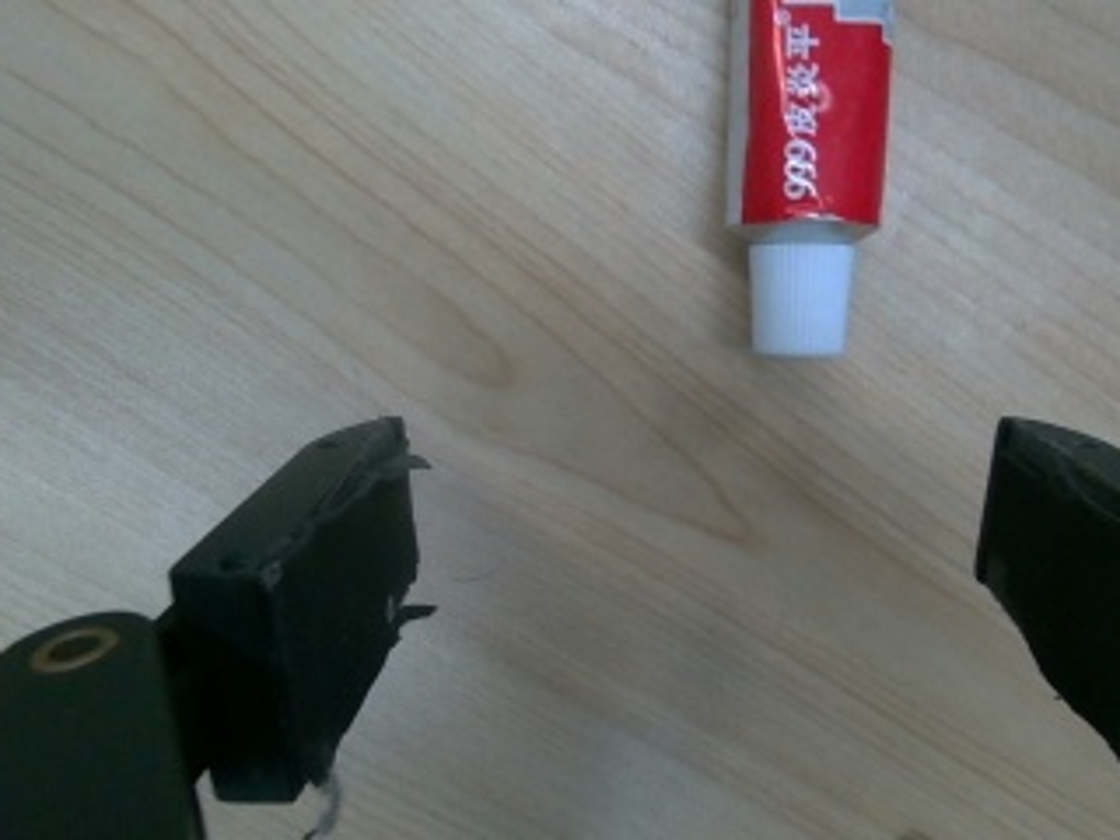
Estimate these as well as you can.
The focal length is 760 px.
The width across the white cap near (803, 302) works out to 1.3 cm.
The estimated depth of the tube near (810, 106) from the camera is 9.8 cm.
